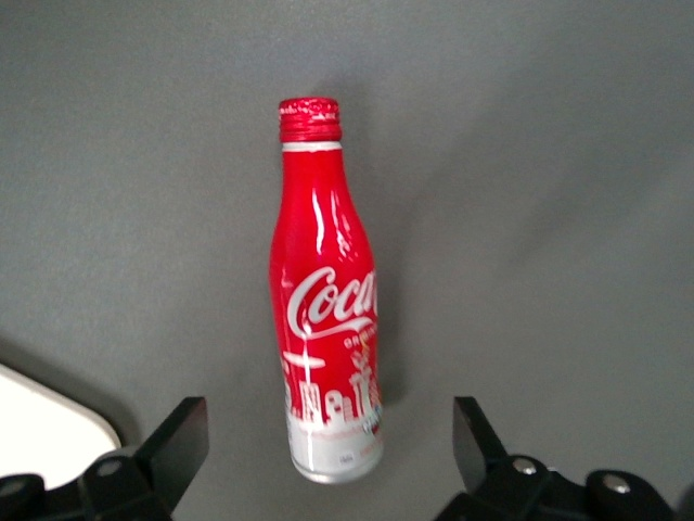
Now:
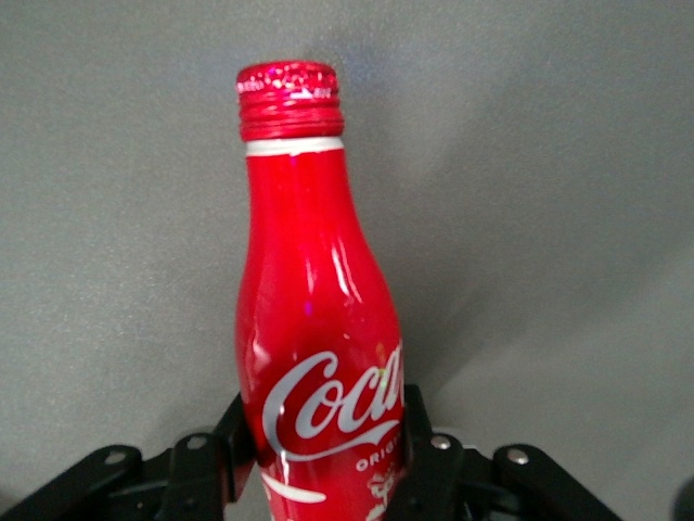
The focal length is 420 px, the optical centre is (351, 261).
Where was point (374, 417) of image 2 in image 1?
[356, 312]
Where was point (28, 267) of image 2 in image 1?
[125, 218]
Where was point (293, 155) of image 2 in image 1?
[311, 152]
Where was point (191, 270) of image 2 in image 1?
[235, 225]
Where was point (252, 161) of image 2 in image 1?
[286, 154]
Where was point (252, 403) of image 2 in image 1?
[280, 303]
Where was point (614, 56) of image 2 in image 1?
[518, 97]
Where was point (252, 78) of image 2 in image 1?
[289, 106]
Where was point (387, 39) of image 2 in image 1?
[372, 79]
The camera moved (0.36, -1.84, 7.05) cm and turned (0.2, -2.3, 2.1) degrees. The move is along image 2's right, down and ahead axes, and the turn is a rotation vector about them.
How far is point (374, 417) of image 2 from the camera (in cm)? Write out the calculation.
Same point in image 1: (356, 312)
Lens distortion: small
Corrected for the turn = (356, 312) rotated by (-0.2, 2.3, -2.1) degrees = (375, 313)
Disparity in y = 313 - 417 = -104 px
Pixels from centre = 313 - 261 = 52 px
Depth = (focal length × move down - pixels from centre × move ahead) / disparity = (420 × (-1.84) - 52 × 7.05) / (-104) = (-772.8 - 366.6) / (-104) = -1139.4 / (-104) = 11.0 cm
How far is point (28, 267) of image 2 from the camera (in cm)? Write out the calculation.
Same point in image 1: (125, 218)
Lens distortion: small
Corrected for the turn = (125, 218) rotated by (-0.2, 2.3, -2.1) degrees = (145, 228)
Disparity in x = 145 - 28 = 117 px
Pixels from centre = 145 - 351 = -206 px
Depth = (focal length × move right - pixels from centre × move ahead) / disparity = (420 × 0.36 - (-206) × 7.05) / 117 = (151.2 - (-1452.3)) / 117 = 1603.5 / 117 = 13.7 cm
